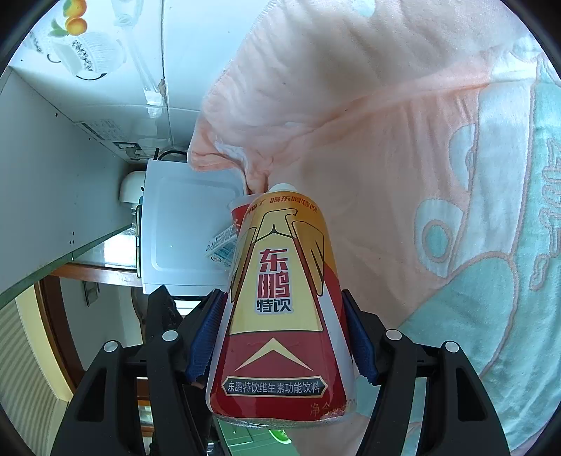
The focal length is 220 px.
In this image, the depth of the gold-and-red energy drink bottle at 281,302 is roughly 0.09 metres.
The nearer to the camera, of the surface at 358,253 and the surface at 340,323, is the surface at 340,323.
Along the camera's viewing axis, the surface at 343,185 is 0.20 metres out.
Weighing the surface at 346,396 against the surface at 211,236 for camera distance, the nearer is the surface at 346,396.
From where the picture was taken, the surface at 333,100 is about 0.15 metres away.
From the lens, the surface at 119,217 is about 0.69 metres away.
